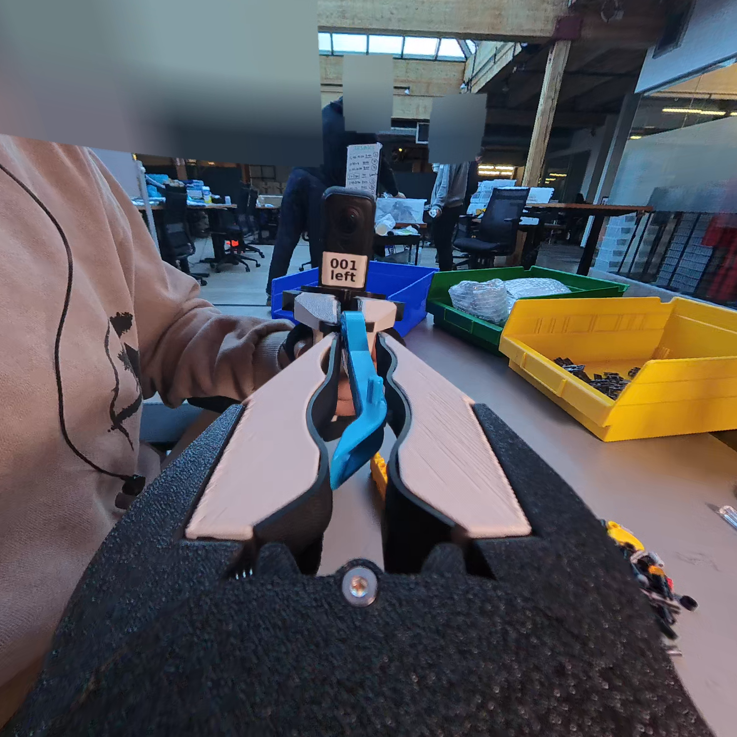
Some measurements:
i need the depth for the spot at pixel x=285, y=222
Answer: Approx. 2061 mm.
How far from the camera would you say the spot at pixel x=466, y=510 is?
Answer: Approx. 67 mm.
I want to know how far the spot at pixel x=301, y=366 is from the camera.
Answer: Approx. 110 mm.
Judging from the image, how far is the spot at pixel x=301, y=366 from the spot at pixel x=693, y=108?
Answer: Approx. 6619 mm.
